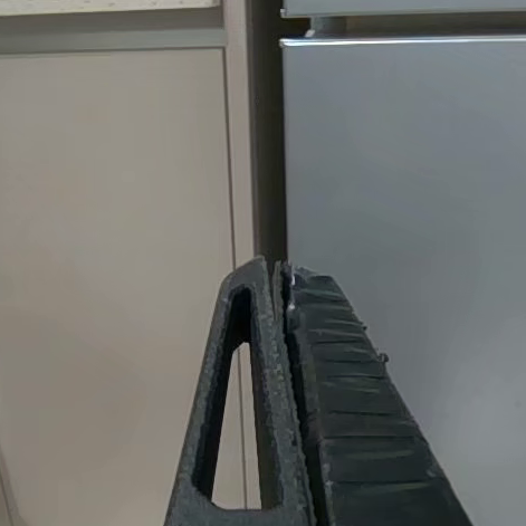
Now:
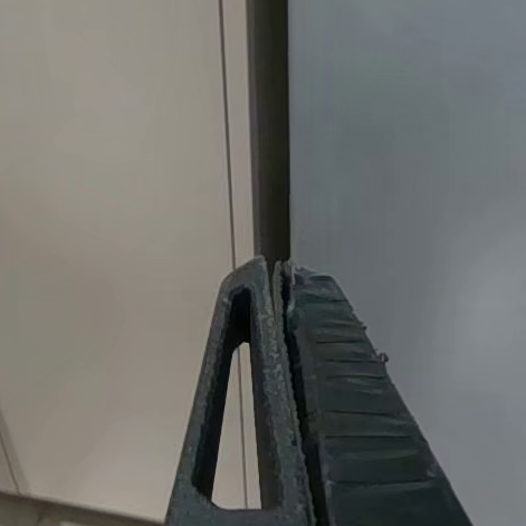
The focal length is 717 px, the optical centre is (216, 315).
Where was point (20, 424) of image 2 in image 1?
[30, 503]
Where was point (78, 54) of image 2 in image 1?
[101, 150]
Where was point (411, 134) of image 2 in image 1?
[394, 213]
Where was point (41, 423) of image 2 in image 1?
[51, 502]
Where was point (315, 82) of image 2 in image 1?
[309, 168]
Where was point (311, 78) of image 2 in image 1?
[305, 165]
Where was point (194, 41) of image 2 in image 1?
[204, 139]
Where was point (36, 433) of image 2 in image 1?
[45, 512]
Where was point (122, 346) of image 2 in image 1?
[132, 422]
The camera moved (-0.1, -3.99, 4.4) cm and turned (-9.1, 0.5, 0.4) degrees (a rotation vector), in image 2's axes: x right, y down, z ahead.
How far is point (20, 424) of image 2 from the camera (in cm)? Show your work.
Match in image 1: (30, 503)
Lens distortion: small
With the camera's turn undone = (30, 503) rotated by (9.1, -0.5, -0.4) degrees = (30, 387)
Shift in y = 387 - 424 = -37 px
Pixels from centre = 387 - 315 = 72 px
Depth = (focal length * move down - pixels from centre * move ahead) / shift = (717 * (-3.99) - 72 * 4.4) / (-37) = (-2860.83 - 316.8) / (-37) = -3177.63 / (-37) = 85.9 cm
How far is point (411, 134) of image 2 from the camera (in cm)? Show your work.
Match in image 1: (394, 213)
Lens distortion: small
With the camera's turn undone = (394, 213) rotated by (9.1, -0.5, -0.4) degrees = (393, 92)
Shift in y = 92 - 134 = -42 px
Pixels from centre = 92 - 315 = -223 px
Depth = (focal length * move down - pixels from centre * move ahead) / shift = (717 * (-3.99) - (-223) * 4.4) / (-42) = (-2860.83 - (-981.2)) / (-42) = -1879.63 / (-42) = 44.8 cm
